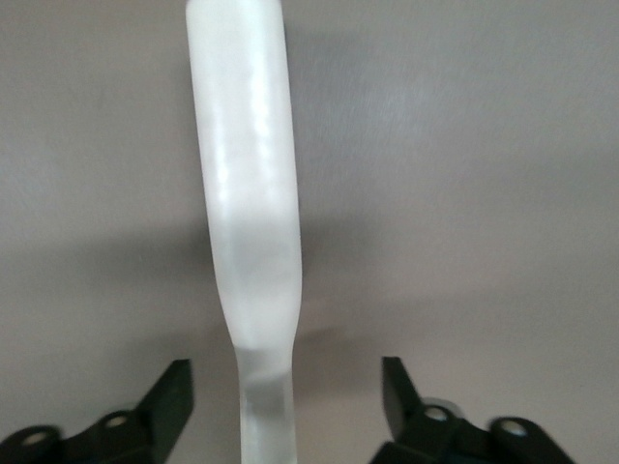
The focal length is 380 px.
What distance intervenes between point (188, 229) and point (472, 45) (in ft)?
0.577

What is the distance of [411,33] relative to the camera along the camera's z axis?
0.616 ft

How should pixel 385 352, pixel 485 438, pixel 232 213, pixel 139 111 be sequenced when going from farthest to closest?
1. pixel 385 352
2. pixel 139 111
3. pixel 232 213
4. pixel 485 438

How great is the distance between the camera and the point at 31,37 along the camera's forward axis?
0.184m

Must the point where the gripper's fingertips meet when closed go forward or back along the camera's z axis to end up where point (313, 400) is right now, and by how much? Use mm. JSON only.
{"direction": "forward", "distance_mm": 54}

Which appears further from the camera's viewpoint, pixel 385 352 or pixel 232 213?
pixel 385 352

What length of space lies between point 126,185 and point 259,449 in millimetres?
144

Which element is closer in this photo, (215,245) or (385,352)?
(215,245)

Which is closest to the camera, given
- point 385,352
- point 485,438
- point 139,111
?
point 485,438

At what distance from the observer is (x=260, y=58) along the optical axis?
14.0 centimetres

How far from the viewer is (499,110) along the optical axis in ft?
0.638

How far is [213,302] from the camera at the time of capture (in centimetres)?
20.7

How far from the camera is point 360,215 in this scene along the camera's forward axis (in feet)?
0.661

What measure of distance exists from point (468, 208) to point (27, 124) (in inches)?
9.26

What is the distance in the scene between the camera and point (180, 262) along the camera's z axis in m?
0.204

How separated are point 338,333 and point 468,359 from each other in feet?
0.254

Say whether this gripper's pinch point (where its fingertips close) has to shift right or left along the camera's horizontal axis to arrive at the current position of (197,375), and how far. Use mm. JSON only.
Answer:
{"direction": "left", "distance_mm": 55}

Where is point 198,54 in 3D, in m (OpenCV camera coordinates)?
(-0.042, -0.067, 0.139)

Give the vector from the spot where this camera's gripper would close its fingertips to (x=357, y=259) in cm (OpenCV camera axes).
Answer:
(3.6, -4.5, 4.2)

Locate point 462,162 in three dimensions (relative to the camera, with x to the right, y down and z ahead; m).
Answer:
(0.080, -0.038, 0.198)

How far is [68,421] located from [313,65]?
244 mm

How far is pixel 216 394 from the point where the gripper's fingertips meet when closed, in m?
0.077

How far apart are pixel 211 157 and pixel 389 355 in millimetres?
149

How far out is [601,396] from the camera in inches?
8.73

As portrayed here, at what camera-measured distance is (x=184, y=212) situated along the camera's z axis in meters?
0.199

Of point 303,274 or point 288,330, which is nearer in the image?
point 288,330

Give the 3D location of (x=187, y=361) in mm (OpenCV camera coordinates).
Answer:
(-50, 51, 148)
